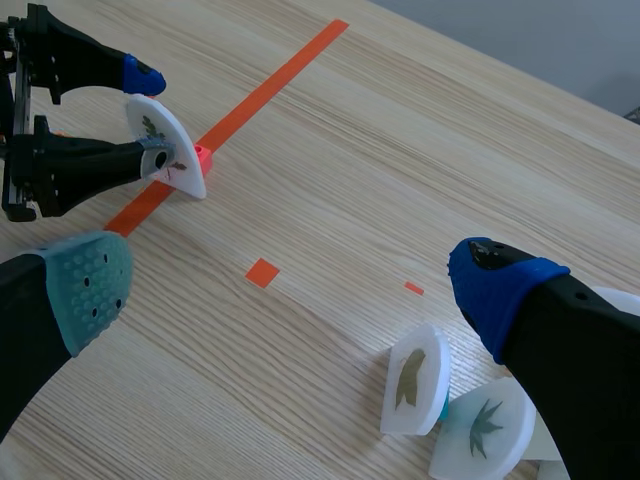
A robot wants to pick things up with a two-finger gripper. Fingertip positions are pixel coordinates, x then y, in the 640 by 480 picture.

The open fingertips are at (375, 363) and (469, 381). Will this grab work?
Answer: Yes

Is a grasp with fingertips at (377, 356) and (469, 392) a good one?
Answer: Yes

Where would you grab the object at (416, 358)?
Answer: [[386, 359], [459, 394]]

